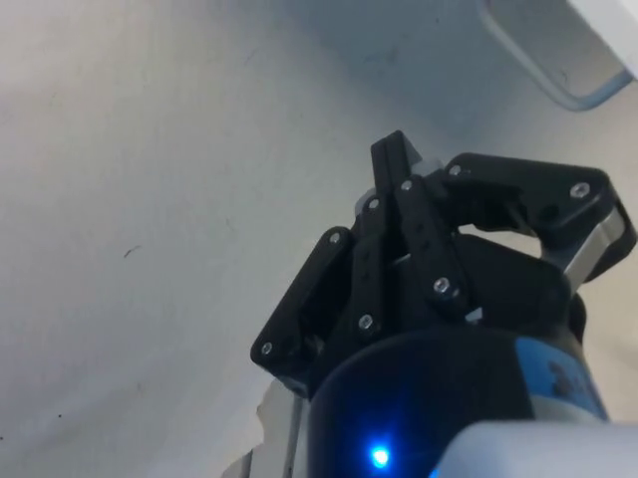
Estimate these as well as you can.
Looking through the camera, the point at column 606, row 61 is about 45.1 centimetres away.
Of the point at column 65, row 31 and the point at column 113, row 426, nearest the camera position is the point at column 65, row 31.
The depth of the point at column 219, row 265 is 49.4 centimetres.
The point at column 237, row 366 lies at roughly 53.0 centimetres from the camera.
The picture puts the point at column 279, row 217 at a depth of 48.2 centimetres.
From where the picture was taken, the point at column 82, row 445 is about 55.1 centimetres away.
